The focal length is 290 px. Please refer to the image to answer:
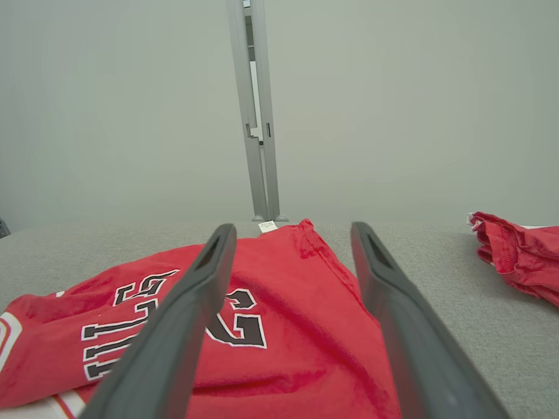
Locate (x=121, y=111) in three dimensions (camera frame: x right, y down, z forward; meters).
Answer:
(-0.439, -0.273, 0.792)

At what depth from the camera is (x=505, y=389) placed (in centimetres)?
21.4

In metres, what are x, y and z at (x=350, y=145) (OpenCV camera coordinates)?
(0.179, -0.162, 0.725)

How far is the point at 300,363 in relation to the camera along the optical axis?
24.2cm

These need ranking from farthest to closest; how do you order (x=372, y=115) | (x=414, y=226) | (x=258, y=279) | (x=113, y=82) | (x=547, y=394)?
(x=113, y=82), (x=372, y=115), (x=414, y=226), (x=258, y=279), (x=547, y=394)

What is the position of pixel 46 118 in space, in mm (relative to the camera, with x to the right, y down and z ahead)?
(-695, -272, 838)

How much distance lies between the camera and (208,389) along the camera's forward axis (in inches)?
8.96

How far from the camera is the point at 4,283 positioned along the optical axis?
0.40 metres

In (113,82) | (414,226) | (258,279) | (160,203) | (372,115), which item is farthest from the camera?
(160,203)

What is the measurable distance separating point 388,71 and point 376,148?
6.93 inches

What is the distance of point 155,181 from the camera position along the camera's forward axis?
861 mm

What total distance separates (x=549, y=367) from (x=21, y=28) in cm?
122.3

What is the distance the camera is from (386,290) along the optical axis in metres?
0.08

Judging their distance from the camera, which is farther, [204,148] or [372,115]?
[204,148]

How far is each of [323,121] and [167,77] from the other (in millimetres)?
416

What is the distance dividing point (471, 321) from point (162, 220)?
2.799ft

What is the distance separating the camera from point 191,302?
0.247ft

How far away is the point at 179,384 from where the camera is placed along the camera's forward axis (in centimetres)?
6.3

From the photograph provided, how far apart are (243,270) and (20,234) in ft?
1.78

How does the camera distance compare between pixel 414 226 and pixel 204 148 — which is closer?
pixel 414 226

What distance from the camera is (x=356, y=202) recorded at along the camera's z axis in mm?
783

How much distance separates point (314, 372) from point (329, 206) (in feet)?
1.96

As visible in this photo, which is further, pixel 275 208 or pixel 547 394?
pixel 275 208
